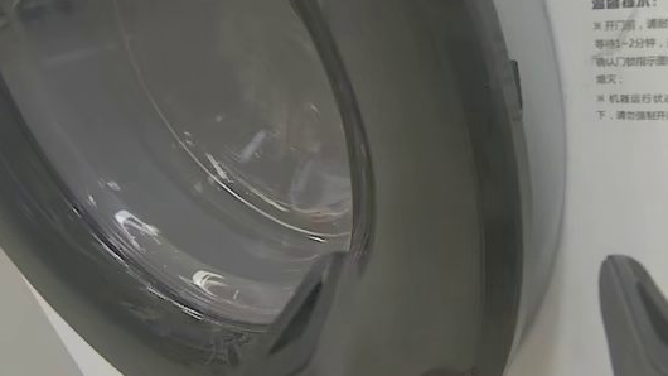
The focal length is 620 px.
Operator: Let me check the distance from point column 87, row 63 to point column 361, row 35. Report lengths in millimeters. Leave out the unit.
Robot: 310
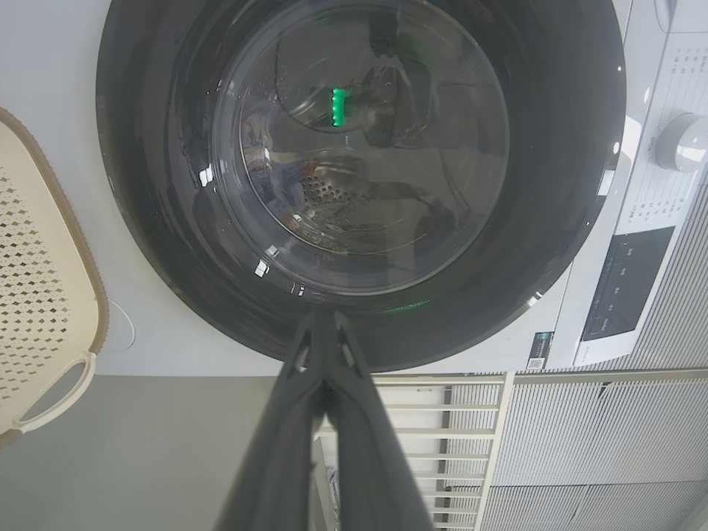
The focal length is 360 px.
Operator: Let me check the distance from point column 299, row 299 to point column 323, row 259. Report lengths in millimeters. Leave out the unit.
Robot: 53
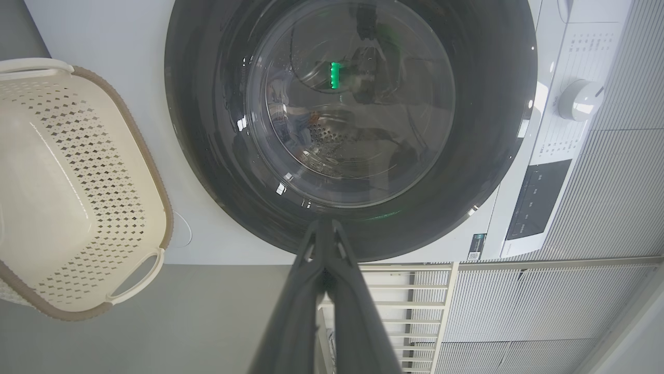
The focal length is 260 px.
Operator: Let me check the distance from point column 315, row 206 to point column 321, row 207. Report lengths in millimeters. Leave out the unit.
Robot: 10
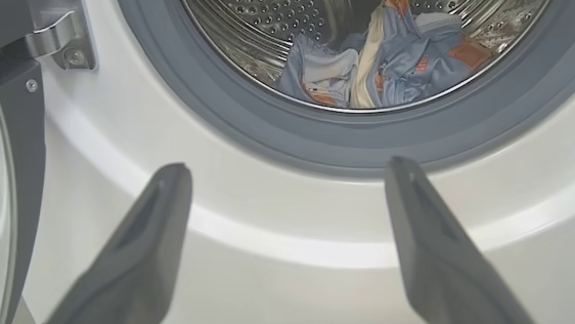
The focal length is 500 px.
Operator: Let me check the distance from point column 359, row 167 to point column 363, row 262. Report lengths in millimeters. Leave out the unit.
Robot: 83
